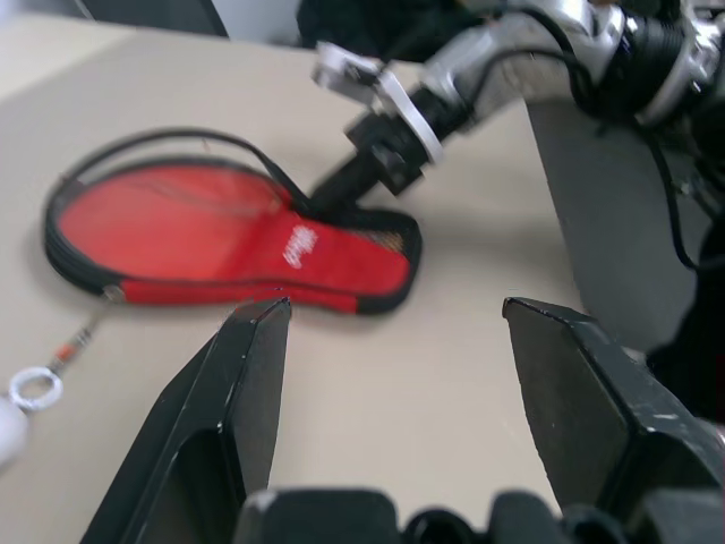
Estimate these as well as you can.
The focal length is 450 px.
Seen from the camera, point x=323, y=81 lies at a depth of 30.4 cm.
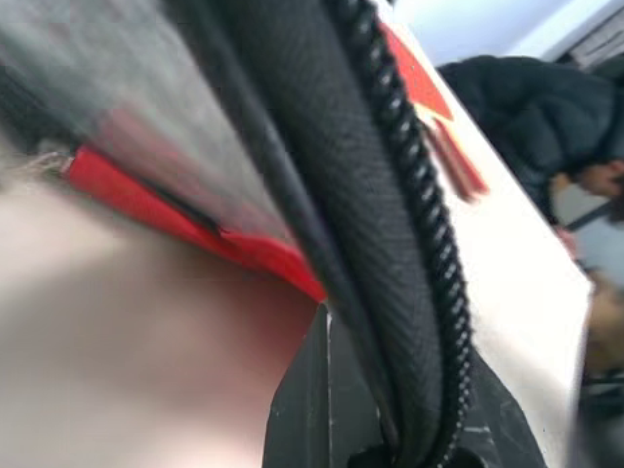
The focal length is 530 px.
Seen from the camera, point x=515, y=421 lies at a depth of 6.5 cm.
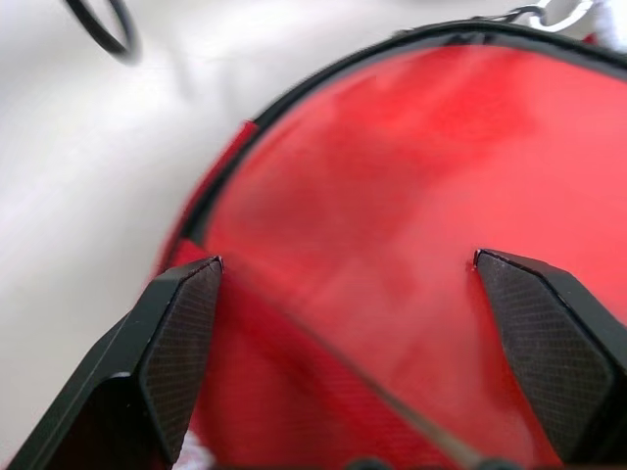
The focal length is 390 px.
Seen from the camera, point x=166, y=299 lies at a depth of 7.2 cm.
